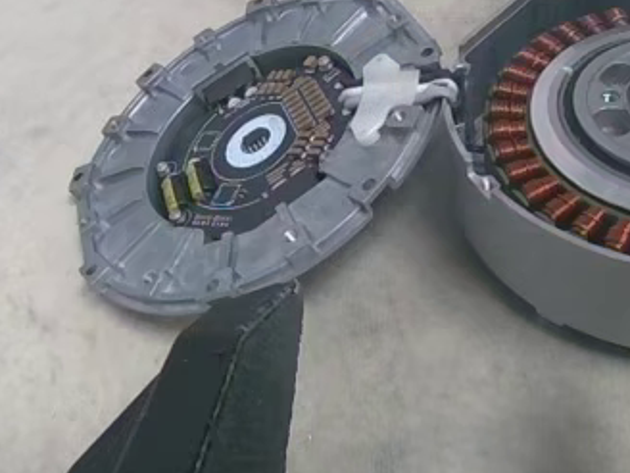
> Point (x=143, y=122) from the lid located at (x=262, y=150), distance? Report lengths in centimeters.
3.5 cm
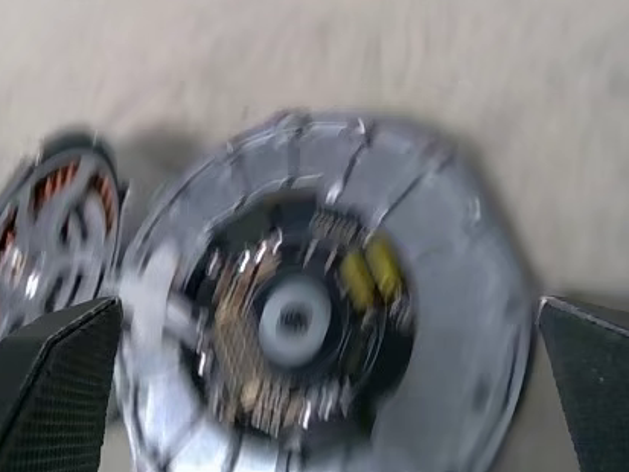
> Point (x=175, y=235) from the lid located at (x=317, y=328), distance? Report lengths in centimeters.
4.4 cm
